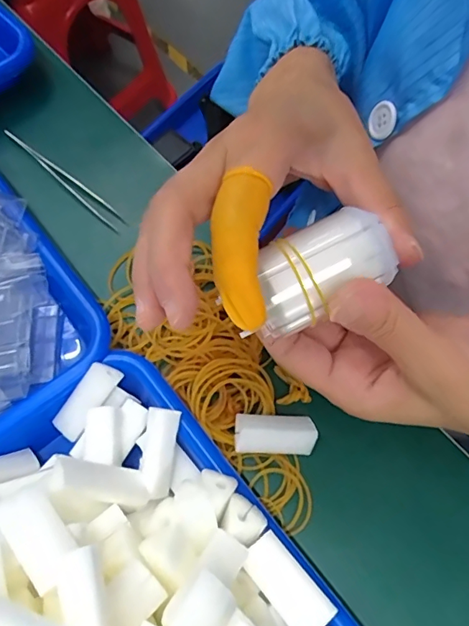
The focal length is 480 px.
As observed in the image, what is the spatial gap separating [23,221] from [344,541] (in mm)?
278

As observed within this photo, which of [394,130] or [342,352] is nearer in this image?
[342,352]

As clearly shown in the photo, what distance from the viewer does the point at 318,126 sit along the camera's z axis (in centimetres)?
21.0

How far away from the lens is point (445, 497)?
0.884 feet

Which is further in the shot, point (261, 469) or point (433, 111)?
point (261, 469)

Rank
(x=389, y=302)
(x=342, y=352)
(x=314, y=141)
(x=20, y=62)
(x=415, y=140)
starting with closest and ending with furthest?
(x=389, y=302), (x=314, y=141), (x=342, y=352), (x=415, y=140), (x=20, y=62)

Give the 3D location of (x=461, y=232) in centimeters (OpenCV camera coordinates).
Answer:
(11.9, -4.2, 24.9)

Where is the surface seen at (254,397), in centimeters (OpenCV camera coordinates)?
(1.2, 5.1, 28.7)

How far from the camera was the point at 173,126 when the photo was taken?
0.72 meters

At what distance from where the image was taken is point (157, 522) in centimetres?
22.0

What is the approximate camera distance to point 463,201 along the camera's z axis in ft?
0.79

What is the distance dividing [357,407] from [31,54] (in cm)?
38.1

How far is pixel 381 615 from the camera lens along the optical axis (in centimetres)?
24.8

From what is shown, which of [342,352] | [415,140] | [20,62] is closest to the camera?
[342,352]

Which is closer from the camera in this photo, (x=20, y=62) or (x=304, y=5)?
(x=304, y=5)

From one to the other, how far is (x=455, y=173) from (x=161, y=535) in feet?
0.74

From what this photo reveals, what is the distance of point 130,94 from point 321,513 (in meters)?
1.28

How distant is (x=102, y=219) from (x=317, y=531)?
0.26m

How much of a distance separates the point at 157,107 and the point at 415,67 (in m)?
1.26

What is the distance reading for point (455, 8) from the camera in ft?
0.72

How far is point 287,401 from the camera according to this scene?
28.9cm

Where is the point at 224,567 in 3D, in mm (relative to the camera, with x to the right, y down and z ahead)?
(-4, 113, 211)

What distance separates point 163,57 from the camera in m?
1.60
